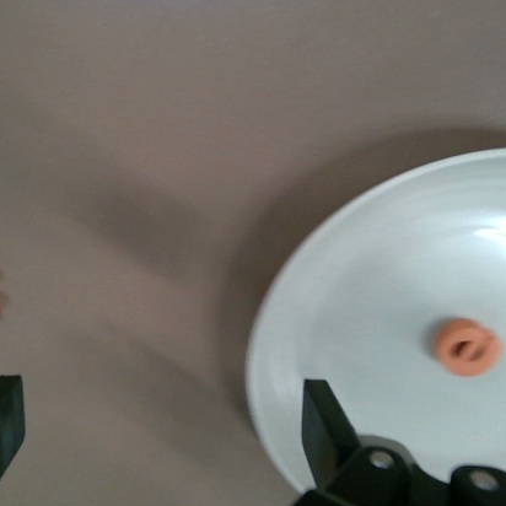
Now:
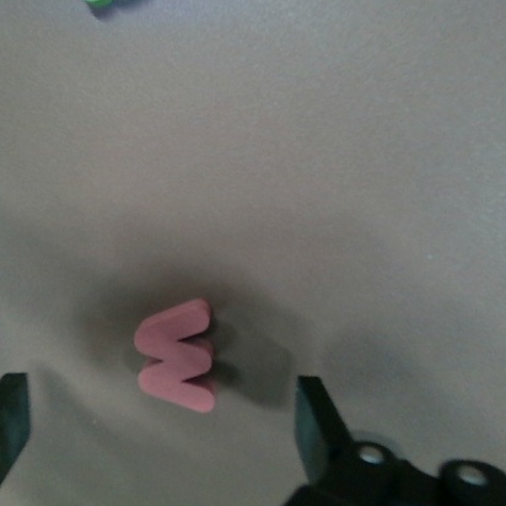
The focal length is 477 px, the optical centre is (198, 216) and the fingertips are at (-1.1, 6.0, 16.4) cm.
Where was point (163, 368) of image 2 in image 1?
out of view
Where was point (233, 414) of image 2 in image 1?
[10, 322]
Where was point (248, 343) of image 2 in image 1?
[12, 277]
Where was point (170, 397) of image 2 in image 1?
out of view
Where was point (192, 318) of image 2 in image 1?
out of view
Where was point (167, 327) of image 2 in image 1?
out of view
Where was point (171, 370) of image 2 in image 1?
out of view
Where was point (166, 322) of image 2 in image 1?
out of view
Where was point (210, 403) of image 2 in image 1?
out of view
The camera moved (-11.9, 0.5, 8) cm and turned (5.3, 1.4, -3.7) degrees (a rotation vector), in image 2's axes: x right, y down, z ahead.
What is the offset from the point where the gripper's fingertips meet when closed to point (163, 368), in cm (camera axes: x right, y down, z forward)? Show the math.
In image 1: out of view, so can't triangulate
Depth ≈ 15.0 cm
Right of the camera = (x - centre x) * depth / focal length = (163 - 198) * 15.0 / 477 = -1.1 cm
Down from the camera = (y - centre y) * depth / focal length = (368 - 216) * 15.0 / 477 = 4.8 cm
From the fingertips = (right, down, depth) - fingertips = (-1.1, 4.8, 15.0) - (-1.1, 6.0, 16.4) = (0.0, -1.2, -1.4) cm
Would the fingertips close on that exact spot? maybe
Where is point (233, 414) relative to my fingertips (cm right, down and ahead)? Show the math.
In image 1: (10, 322)
Lens distortion: small
With the camera's turn undone = (10, 322) rotated by (-5.3, -1.4, 3.7) degrees = (-17, 357)
Shift in x = -17 - 233 = -250 px
Pixels from centre = -17 - 198 = -215 px
Depth = (focal length * move right - pixels from centre * move ahead) / shift = (477 * (-11.9) - (-215) * 8) / (-250) = (-5676.3 - (-1720)) / (-250) = -3956.3 / (-250) = 15.8 cm
Right of the camera = (x - centre x) * depth / focal length = (233 - 198) * 15.8 / 477 = 1.2 cm
Down from the camera = (y - centre y) * depth / focal length = (414 - 216) * 15.8 / 477 = 6.6 cm
From the fingertips = (right, down, depth) - fingertips = (1.2, 6.6, 15.8) - (-1.1, 6.0, 16.4) = (2.3, 0.6, -0.6) cm
Would the fingertips close on that exact spot? maybe
